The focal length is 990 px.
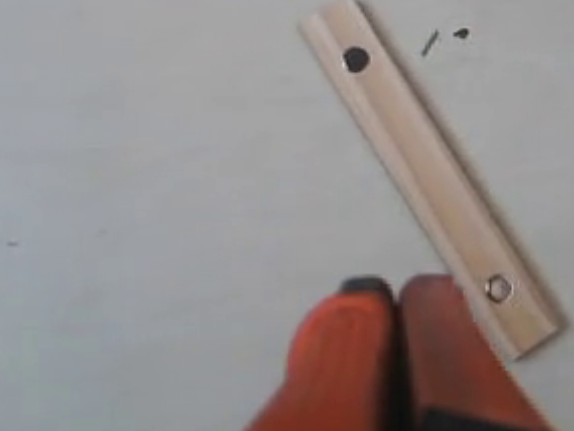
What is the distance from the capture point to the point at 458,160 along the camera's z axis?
0.281 metres

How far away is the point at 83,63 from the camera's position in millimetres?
283

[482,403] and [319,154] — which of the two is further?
[319,154]

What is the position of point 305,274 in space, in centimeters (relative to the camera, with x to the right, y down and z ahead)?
(0.5, 1.6, 27.9)

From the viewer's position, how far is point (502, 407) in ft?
0.286

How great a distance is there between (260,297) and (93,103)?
2.80 inches

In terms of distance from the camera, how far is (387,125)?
27.8 cm

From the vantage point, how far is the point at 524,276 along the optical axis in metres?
0.274

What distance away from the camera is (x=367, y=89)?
0.918 feet

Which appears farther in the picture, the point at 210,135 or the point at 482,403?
the point at 210,135

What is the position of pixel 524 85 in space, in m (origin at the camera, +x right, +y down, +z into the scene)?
(0.069, -0.037, 0.283)

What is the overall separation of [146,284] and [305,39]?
8.1 cm

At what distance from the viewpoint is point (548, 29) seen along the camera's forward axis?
284 mm

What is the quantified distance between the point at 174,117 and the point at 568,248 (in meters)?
0.118

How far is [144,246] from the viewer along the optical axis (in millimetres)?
279

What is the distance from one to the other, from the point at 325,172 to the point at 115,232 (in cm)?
5.9

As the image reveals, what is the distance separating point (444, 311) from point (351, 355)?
0.046ft

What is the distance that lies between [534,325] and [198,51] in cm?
12.1

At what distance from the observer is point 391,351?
0.099 metres

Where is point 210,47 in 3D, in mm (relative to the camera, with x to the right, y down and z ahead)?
(-22, -48, 284)
